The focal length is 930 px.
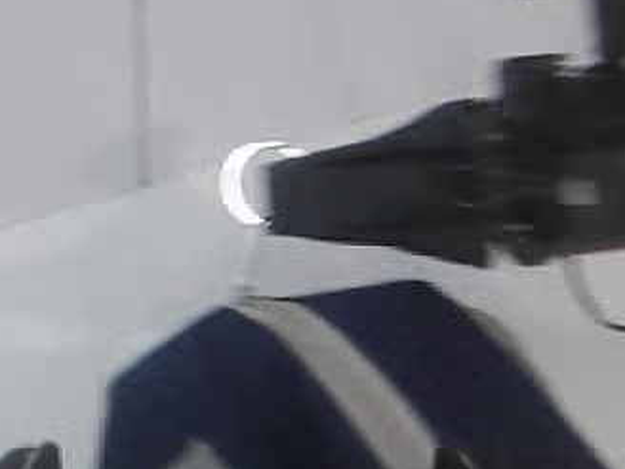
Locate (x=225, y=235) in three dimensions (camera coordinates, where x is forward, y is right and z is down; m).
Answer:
(0.615, -0.057, 0.001)

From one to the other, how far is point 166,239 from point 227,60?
0.125m

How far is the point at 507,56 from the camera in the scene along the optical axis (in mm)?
792

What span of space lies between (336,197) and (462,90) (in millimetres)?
488

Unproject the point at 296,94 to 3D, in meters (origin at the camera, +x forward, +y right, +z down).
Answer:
(0.679, -0.012, -0.101)

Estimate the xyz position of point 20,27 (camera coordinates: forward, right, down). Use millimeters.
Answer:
(514, -162, -115)

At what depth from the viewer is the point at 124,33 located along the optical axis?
0.557 m

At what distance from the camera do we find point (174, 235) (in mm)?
610

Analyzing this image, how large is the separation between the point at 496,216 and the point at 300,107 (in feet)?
1.338

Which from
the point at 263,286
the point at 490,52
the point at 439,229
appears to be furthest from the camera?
the point at 490,52

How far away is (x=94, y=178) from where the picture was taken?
619mm

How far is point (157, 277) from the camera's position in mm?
579

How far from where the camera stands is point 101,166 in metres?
0.618

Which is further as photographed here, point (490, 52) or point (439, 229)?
point (490, 52)

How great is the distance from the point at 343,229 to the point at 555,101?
78 mm

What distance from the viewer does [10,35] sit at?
0.513 metres

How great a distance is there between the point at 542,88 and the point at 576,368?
0.984ft

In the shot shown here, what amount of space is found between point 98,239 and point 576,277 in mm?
308

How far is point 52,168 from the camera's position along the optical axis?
1.949 feet

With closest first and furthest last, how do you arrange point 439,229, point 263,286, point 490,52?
1. point 439,229
2. point 263,286
3. point 490,52

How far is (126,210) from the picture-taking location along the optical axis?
0.623m

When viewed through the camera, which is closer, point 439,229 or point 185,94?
point 439,229

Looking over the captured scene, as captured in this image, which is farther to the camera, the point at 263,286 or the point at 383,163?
the point at 263,286
